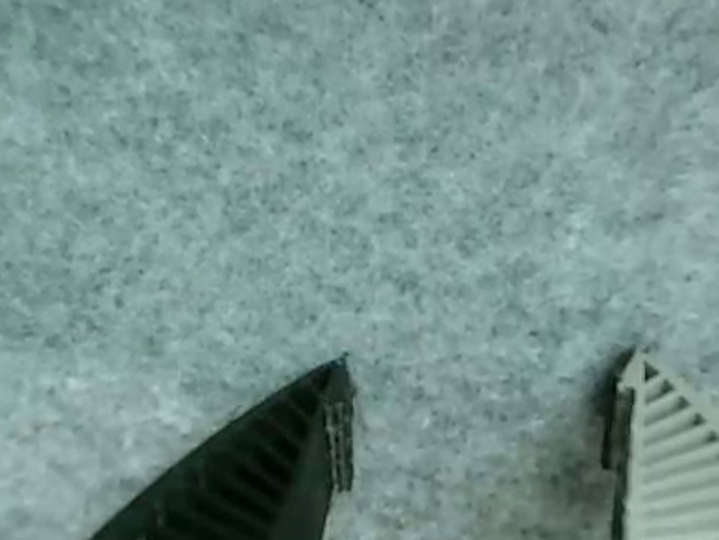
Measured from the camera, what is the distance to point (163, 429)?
13.4 centimetres

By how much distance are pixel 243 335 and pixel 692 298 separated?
70 mm

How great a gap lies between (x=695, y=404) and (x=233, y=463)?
0.06 m

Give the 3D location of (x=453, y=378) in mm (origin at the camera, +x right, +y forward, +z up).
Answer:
(15, 131, -17)

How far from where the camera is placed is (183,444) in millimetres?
134

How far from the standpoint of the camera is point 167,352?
13.2 cm

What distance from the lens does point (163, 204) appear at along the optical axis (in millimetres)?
127

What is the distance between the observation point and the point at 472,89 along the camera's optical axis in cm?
12.2

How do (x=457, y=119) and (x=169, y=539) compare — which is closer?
(x=169, y=539)

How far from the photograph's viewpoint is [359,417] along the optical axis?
0.437 ft

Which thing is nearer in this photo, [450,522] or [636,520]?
[636,520]

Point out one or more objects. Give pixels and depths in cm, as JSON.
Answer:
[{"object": "grey table covering", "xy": [361, 93], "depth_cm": 12.2}]

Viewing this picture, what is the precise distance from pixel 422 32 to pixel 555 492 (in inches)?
2.98

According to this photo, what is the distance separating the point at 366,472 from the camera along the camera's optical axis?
135 millimetres

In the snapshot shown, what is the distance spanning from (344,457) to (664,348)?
0.172 ft

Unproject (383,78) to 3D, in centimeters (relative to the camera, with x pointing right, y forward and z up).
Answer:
(0.4, 12.2, 2.8)

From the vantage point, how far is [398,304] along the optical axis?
0.424ft
